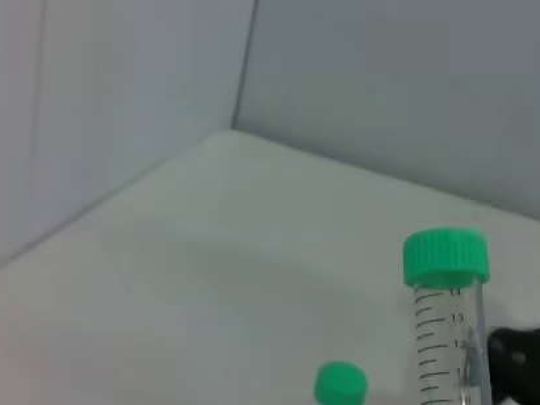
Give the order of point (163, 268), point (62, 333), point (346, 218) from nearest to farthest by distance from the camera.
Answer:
point (62, 333) < point (163, 268) < point (346, 218)

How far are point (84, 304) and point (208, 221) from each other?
0.169 metres

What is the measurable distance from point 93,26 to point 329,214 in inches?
11.19

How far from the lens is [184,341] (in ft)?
1.696

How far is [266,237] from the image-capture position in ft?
2.210

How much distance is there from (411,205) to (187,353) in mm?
365

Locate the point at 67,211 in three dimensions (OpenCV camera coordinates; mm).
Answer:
(-156, 7, 618)

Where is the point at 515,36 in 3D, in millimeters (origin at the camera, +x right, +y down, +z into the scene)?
(236, -160, 778)

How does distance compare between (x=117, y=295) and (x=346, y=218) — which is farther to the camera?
(x=346, y=218)

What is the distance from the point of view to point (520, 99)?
796mm

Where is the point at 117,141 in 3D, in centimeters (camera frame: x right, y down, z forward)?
(-12.4, -5.0, 65.5)

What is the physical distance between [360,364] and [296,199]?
0.252 metres

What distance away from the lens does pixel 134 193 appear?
697mm

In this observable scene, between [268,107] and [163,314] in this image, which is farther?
[268,107]

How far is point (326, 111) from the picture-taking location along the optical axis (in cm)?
86.2

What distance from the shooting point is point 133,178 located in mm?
711

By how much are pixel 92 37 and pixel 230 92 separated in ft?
1.017

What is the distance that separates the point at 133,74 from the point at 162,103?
2.85 inches

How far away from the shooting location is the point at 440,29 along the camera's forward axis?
0.798 meters

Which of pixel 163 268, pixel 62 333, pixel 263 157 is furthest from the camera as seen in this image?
pixel 263 157

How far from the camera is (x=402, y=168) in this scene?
2.817ft

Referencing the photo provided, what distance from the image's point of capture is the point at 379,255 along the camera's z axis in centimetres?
68.6
